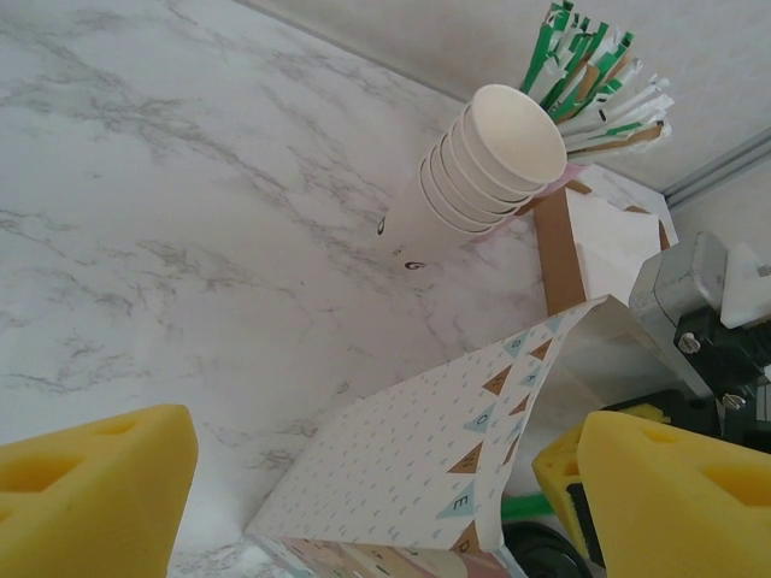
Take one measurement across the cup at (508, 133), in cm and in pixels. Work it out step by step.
Real span: about 8.4 cm
Edge pixels: (473, 98), (554, 180)
Span in pixels = sqrt((554 - 473)^2 + (180 - 98)^2) = 115 px
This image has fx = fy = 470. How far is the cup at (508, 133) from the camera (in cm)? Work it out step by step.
Distance = focal length * real span / span in pixels = 470 * 8.4 / 115 = 34.3 cm
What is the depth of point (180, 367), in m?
0.349
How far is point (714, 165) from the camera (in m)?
0.832
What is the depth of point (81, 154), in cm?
37.6
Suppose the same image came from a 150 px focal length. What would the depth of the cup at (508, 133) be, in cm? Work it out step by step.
Distance = focal length * real span / span in pixels = 150 * 8.4 / 115 = 11.0 cm
